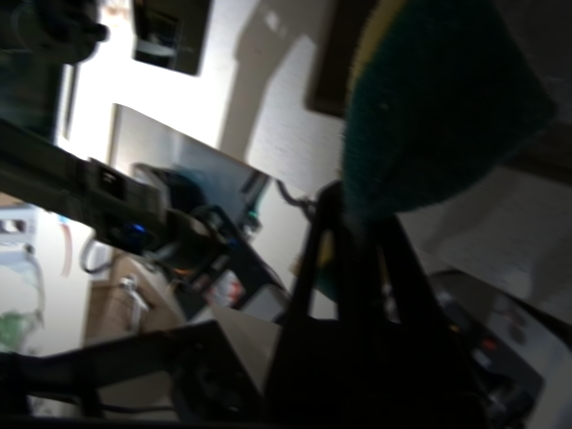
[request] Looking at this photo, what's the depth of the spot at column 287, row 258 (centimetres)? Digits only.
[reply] 178.8
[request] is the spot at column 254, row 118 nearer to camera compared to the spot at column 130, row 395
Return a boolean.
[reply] false
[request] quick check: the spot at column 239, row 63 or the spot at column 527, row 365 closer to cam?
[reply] spot at column 239, row 63
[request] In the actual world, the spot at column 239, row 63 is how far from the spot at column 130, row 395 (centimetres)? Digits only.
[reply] 48.0
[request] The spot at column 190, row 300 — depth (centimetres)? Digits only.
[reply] 66.4
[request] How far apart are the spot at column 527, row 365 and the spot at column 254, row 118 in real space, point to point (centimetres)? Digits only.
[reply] 78.1
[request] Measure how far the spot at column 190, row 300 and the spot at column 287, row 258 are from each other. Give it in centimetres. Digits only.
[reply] 113.6
